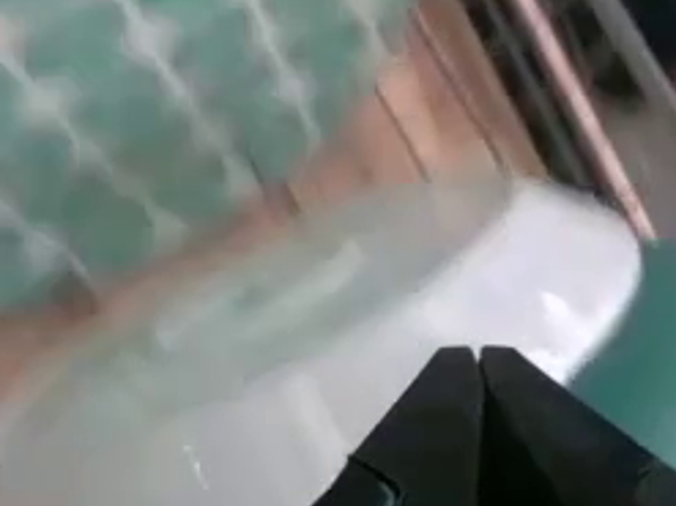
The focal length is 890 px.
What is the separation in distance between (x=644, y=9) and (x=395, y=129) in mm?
972

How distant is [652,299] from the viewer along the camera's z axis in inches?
8.23

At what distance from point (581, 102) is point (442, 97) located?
69 mm

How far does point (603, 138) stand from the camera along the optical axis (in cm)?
43.3

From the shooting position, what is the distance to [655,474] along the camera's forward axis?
0.070 meters

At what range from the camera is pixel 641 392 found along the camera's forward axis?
185 mm

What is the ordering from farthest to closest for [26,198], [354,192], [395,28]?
[354,192], [395,28], [26,198]

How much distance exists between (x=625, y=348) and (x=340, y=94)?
0.210 metres

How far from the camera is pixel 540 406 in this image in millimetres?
84

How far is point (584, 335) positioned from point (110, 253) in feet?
0.730

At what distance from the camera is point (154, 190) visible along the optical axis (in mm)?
360

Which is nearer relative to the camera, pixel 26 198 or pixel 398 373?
pixel 398 373

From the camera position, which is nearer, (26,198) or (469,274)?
(469,274)

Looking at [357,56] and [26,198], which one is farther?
[357,56]

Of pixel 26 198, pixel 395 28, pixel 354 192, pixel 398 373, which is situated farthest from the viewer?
pixel 354 192

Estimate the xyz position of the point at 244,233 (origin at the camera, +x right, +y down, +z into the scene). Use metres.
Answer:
(-0.040, -0.009, 0.400)

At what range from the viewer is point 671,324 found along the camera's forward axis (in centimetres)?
20.2

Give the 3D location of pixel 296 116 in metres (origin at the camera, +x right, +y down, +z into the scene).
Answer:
(-0.016, -0.057, 0.373)

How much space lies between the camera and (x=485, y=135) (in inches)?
17.07

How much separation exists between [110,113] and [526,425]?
25.1 centimetres

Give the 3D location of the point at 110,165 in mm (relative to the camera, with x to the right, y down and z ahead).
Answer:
(-81, -32, 331)

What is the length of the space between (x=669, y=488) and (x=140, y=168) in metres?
0.299

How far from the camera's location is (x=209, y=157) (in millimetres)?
364
